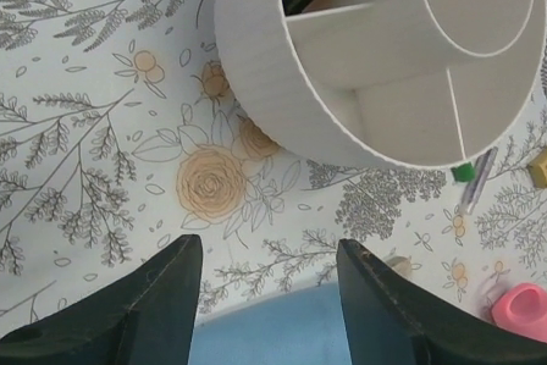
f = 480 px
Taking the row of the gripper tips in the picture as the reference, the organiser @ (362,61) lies above it.
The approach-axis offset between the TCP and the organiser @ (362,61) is 4.1 inches.
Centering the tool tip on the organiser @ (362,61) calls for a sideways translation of 1.6 inches to the right.
